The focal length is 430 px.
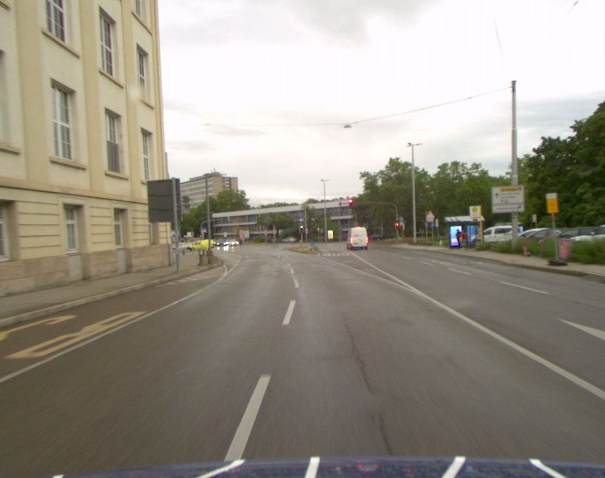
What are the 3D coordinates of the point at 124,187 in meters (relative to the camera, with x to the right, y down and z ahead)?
(-9.01, -2.60, 22.13)

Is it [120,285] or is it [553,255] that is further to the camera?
[553,255]

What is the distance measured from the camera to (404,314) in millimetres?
8994

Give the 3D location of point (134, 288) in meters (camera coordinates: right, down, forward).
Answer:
(-6.06, 1.82, 15.77)

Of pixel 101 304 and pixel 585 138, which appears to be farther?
pixel 585 138

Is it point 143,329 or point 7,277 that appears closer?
point 143,329

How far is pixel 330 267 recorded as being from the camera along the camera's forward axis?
23099 mm

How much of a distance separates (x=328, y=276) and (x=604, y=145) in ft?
161

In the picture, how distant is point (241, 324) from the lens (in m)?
8.97

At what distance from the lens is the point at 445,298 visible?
11081 millimetres

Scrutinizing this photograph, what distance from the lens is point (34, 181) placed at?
49.9 ft

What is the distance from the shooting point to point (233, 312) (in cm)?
1042

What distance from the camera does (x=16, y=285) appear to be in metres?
13.9

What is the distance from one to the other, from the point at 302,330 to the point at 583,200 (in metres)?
56.1

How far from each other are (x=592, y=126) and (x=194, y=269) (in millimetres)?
47904

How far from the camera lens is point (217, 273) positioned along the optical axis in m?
23.6

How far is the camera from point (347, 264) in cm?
2492

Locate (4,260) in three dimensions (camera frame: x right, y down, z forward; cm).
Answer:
(-957, 72, 1411)

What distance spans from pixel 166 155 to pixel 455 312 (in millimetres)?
23502

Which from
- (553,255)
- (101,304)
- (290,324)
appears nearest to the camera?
(290,324)

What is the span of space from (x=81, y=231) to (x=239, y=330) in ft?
43.4

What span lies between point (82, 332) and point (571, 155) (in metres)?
60.6

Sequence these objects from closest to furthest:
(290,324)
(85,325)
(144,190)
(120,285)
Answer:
(290,324), (85,325), (120,285), (144,190)
